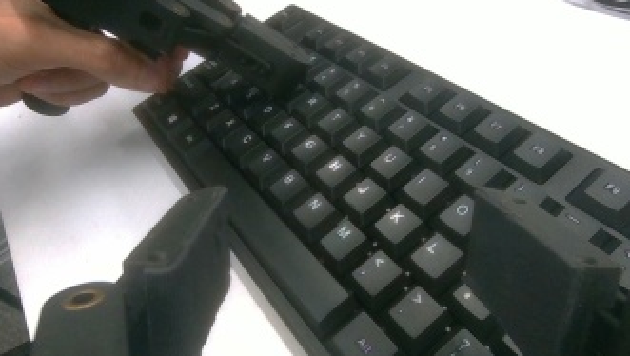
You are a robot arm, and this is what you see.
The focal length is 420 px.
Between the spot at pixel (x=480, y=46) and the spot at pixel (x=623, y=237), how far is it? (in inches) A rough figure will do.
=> About 6 inches.
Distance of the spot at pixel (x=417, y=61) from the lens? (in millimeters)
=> About 245 millimeters.
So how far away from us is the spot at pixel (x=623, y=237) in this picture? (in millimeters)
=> About 133 millimeters.
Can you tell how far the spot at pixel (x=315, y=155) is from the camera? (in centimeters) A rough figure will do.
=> About 19 centimeters.
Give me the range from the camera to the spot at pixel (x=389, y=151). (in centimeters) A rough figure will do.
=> About 18 centimeters.
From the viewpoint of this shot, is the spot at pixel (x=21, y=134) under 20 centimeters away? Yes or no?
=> No.
